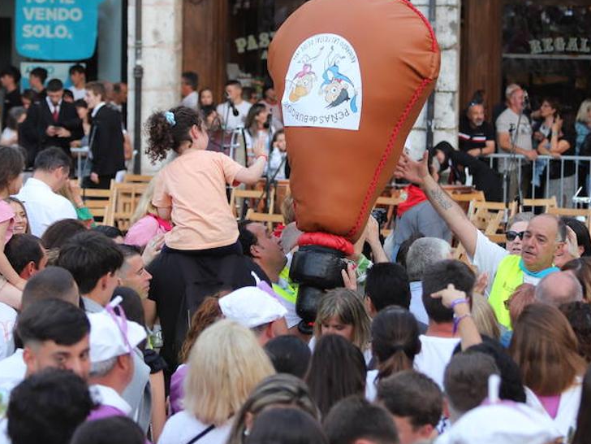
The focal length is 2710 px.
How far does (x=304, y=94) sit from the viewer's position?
546 inches

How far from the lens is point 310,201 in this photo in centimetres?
1386

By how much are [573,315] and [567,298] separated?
0.91 metres

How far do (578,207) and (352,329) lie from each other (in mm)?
16794

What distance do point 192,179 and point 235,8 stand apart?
19393 mm

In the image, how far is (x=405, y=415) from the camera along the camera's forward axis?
337 inches

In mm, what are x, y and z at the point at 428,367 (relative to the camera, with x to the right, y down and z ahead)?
(518, 565, 10585)

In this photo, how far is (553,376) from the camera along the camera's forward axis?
31.9 ft

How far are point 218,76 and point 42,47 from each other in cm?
272

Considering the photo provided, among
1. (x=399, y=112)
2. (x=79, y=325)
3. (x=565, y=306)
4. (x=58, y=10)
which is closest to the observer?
(x=79, y=325)

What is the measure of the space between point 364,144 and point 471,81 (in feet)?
67.4

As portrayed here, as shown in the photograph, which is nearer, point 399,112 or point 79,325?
point 79,325

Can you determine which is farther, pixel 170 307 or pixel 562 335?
pixel 170 307

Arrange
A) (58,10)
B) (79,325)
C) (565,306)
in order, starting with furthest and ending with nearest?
1. (58,10)
2. (565,306)
3. (79,325)

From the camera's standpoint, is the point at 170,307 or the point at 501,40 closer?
the point at 170,307

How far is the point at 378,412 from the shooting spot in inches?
317

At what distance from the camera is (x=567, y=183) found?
28.5 metres

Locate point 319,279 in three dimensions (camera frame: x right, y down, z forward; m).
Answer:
(0.12, 0.29, 13.60)

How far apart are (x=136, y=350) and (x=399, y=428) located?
90.8 inches

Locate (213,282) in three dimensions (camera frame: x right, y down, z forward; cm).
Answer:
(-46, 34, 1517)

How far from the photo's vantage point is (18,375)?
937cm

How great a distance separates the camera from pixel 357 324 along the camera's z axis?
37.8 feet

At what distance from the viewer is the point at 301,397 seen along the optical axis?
8.23 m
